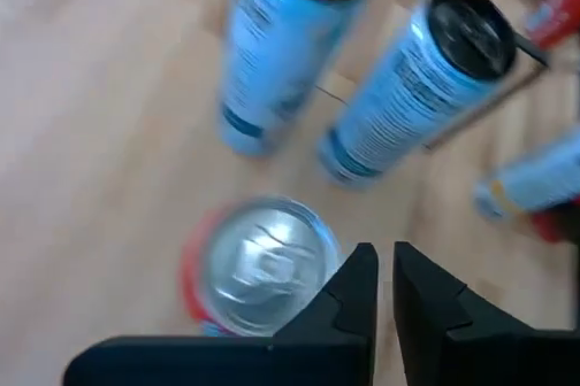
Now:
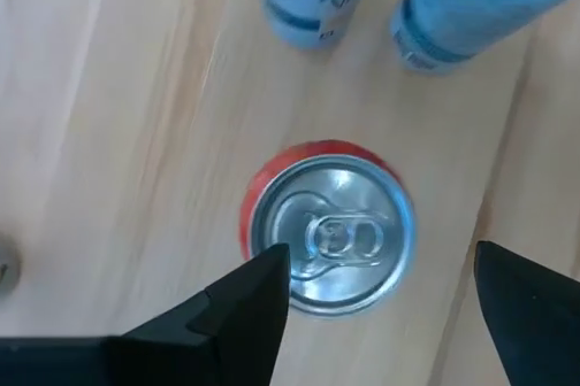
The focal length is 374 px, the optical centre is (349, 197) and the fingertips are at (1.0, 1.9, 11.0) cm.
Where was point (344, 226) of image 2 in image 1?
[284, 256]
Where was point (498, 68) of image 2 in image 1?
[399, 192]
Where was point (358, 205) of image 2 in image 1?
[296, 241]
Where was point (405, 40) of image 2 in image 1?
[330, 159]
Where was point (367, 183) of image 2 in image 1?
[303, 225]
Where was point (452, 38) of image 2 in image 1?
[366, 152]
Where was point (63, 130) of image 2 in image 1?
out of view
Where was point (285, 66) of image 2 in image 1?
[227, 165]
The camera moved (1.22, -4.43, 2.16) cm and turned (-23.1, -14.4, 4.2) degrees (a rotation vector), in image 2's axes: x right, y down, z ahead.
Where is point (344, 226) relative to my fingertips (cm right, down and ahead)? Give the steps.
Same point in image 1: (284, 256)
Lens distortion: small
With the camera's turn undone = (284, 256) rotated by (23.1, 14.4, -4.2) degrees = (378, 103)
Shift in y = 103 - 226 = -123 px
Pixels from centre = 103 - 197 = -94 px
Depth = (focal length * move down - pixels from centre * move ahead) / shift = (374 * (-4.43) - (-94) * 2.16) / (-123) = (-1656.82 - (-203.04)) / (-123) = -1453.78 / (-123) = 11.8 cm
Right of the camera = (x - centre x) * depth / focal length = (344 - 349) * 11.8 / 374 = -0.2 cm
Down from the camera = (y - centre y) * depth / focal length = (226 - 197) * 11.8 / 374 = 0.9 cm
From the fingertips = (right, down, depth) - fingertips = (-0.2, 0.9, 11.8) - (1.0, 1.9, 11.0) = (-1.2, -1.0, 0.8) cm
Would the fingertips close on that exact spot? maybe
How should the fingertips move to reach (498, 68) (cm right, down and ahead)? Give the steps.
Same point in image 1: (399, 192)
Lens distortion: small
With the camera's turn undone = (399, 192) rotated by (23.1, 14.4, -4.2) degrees = (505, 16)
Shift in y = 16 - 68 = -52 px
Pixels from centre = 16 - 197 = -181 px
Depth = (focal length * move down - pixels from centre * move ahead) / shift = (374 * (-4.43) - (-181) * 2.16) / (-52) = (-1656.82 - (-390.96)) / (-52) = -1265.86 / (-52) = 24.3 cm
Right of the camera ~ 9.9 cm
Down from the camera ~ -8.5 cm
From the fingertips = (right, down, depth) - fingertips = (9.9, -8.5, 24.3) - (1.0, 1.9, 11.0) = (8.9, -10.4, 13.3) cm
Would the fingertips close on that exact spot? no
